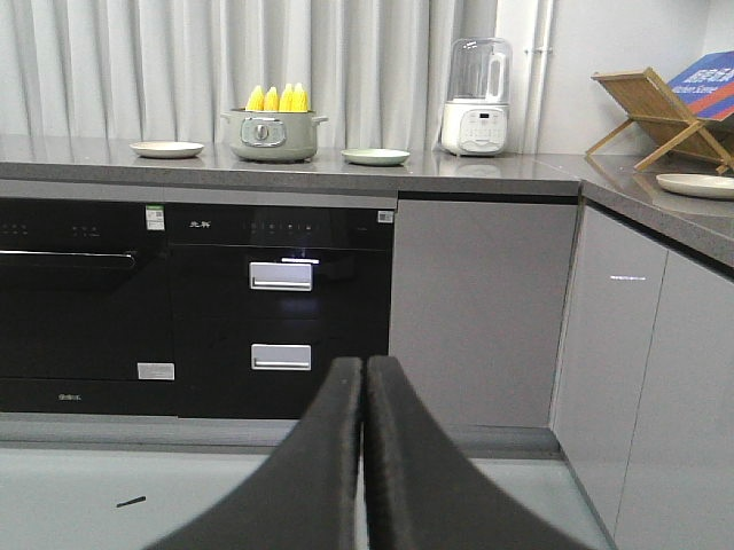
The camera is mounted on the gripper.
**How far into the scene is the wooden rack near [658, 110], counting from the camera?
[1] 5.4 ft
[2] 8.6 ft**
1

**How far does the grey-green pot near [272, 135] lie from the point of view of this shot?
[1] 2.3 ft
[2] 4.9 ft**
2

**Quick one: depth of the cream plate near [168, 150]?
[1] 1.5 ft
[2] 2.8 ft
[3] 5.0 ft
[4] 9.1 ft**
3

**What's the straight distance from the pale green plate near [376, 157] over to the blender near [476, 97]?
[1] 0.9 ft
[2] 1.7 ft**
2

